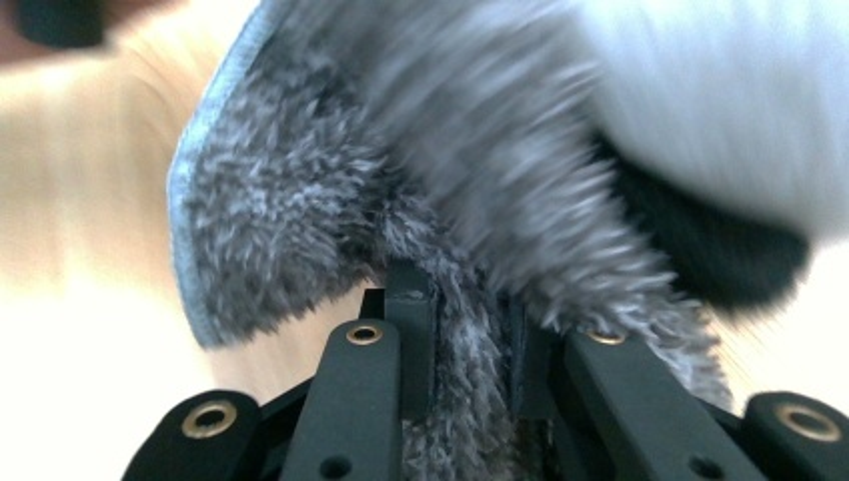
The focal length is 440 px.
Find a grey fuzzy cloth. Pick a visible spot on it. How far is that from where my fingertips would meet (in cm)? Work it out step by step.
Where the fingertips would meet: pixel (458, 265), depth ≈ 11.2 cm
Grey fuzzy cloth: pixel (387, 143), depth ≈ 8.7 cm
Forward = object depth - fingertip depth = 8.7 - 11.2 = -2.5 cm
Right of the fingertips ≈ -1.6 cm
Down from the fingertips ≈ -2.6 cm
Distance = sqrt(forward^2 + right^2 + down^2) = sqrt((-2.5)^2 + (-1.6)^2 + (-2.6)^2) = 3.9 cm
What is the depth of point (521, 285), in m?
0.080
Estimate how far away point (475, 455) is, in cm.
8.1
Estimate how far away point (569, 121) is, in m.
0.077
